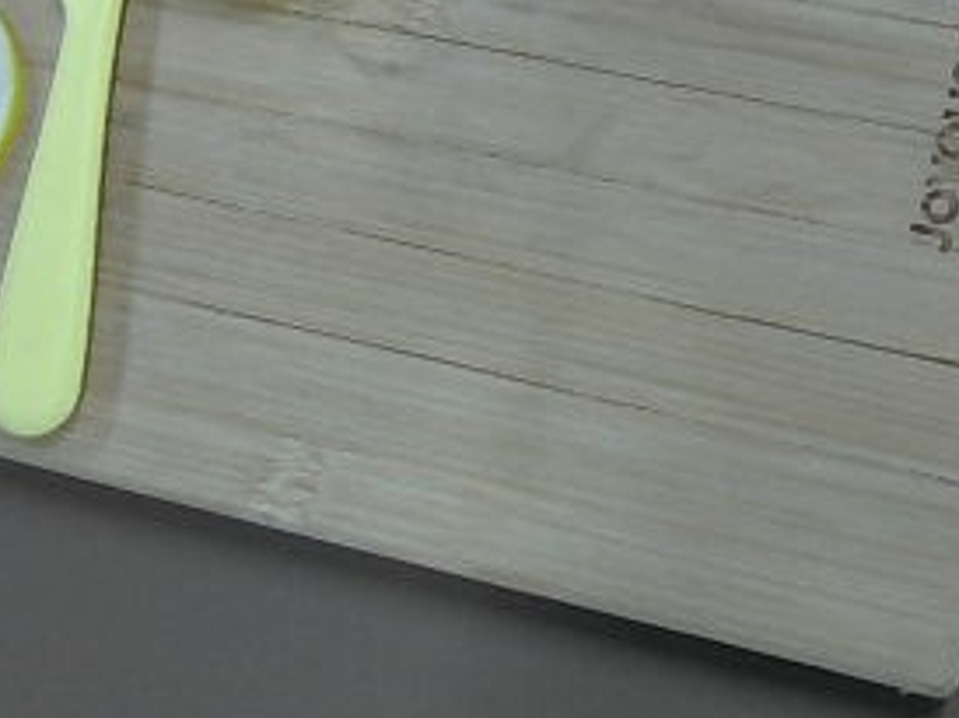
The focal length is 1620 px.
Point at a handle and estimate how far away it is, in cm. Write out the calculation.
Pixel: (40, 327)
Edge pixels: (27, 436), (75, 5)
Apparent size = sqrt((75 - 27)^2 + (436 - 5)^2) = 434 px
Physical size ≈ 9.6 cm
Distance = focal length * physical size / apparent size = 1620 * 9.6 / 434 = 35.8 cm
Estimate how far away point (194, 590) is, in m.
0.355
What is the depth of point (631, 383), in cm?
32.9
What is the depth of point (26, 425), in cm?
34.7
